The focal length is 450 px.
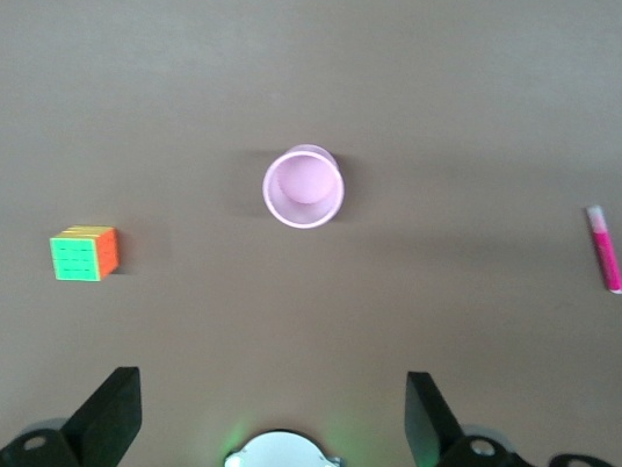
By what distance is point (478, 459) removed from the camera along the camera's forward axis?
10.2cm

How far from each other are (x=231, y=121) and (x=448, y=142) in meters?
0.285

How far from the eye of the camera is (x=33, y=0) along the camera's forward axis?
554 millimetres

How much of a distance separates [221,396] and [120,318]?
200 mm

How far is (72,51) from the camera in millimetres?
571

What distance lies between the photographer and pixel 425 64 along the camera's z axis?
0.560 meters

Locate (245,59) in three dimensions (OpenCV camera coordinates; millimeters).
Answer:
(-83, -221, 567)

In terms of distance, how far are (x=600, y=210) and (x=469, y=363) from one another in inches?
11.02

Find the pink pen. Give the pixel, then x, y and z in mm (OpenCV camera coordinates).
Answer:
[605,249], at (397, 21, 612)

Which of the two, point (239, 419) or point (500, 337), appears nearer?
point (500, 337)

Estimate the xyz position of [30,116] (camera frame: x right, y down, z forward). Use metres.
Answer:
(-0.381, -0.159, 0.597)

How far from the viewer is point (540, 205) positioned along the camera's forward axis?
1.991 feet

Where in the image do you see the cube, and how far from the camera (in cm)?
[85, 253], 59.2 cm

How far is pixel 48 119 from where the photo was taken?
1.959 ft

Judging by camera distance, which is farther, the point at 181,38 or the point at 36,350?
the point at 36,350

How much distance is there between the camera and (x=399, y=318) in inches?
26.11

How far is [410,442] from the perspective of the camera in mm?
146

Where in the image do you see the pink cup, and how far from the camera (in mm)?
(303, 187), 605 mm

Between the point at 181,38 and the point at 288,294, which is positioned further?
the point at 288,294

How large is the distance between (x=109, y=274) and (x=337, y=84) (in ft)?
1.399
